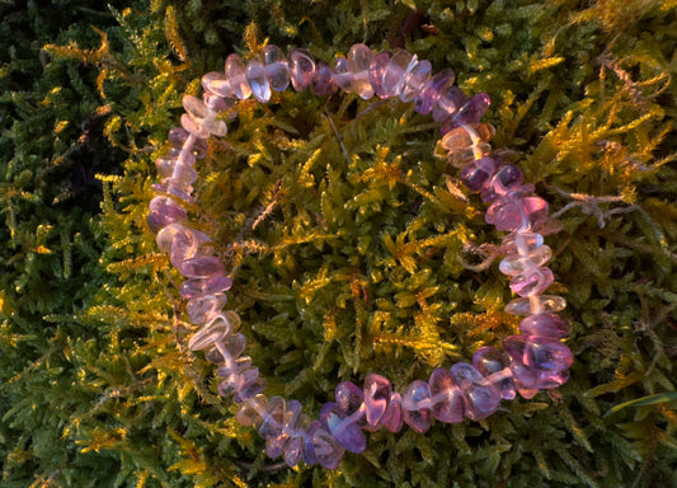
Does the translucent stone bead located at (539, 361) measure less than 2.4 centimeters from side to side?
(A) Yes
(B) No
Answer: (A)
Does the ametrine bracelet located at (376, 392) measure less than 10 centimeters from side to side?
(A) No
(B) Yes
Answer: (B)
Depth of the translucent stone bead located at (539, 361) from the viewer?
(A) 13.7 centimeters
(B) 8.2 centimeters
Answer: (A)
